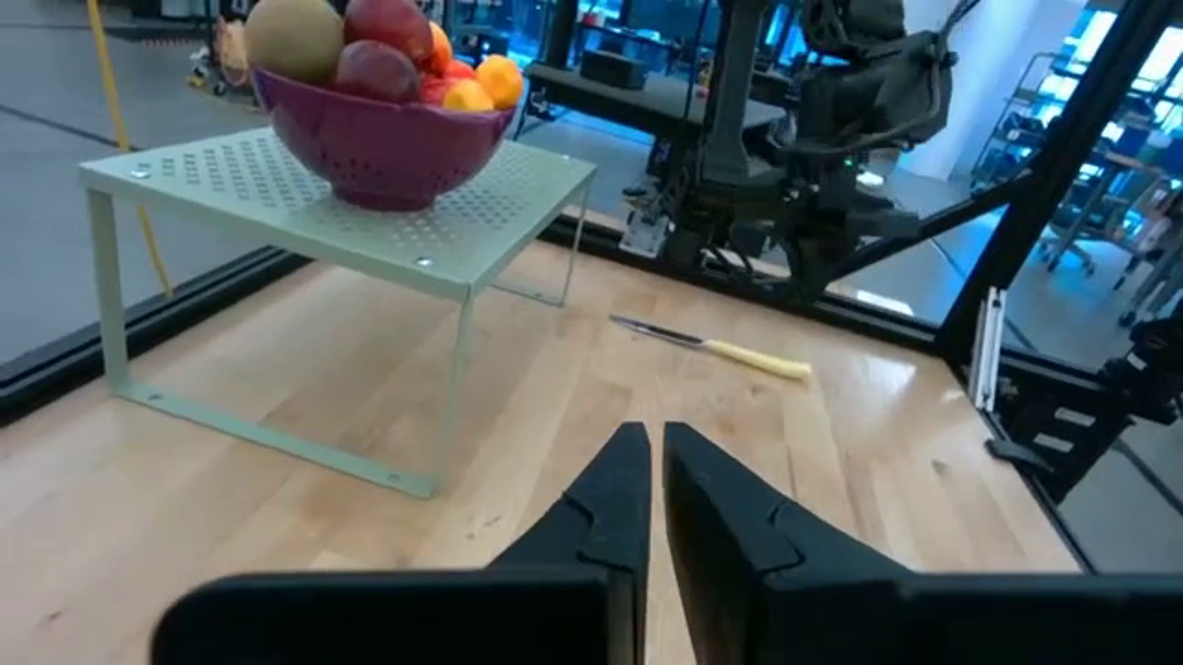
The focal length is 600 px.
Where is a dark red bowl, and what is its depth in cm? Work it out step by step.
Location: (378, 150)
Endpoints: (275, 130), (485, 166)
Span in pixels = sqrt((485 - 275)**2 + (166 - 130)**2) = 213 px
Real span ~ 11.2 cm
Distance = focal length * real span / span in pixels = 600 * 11.2 / 213 = 31.5 cm
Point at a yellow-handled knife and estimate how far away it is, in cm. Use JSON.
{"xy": [742, 351], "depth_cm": 62.6}
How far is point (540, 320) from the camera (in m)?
0.60
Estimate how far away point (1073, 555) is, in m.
0.47
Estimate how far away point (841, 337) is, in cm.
74.4
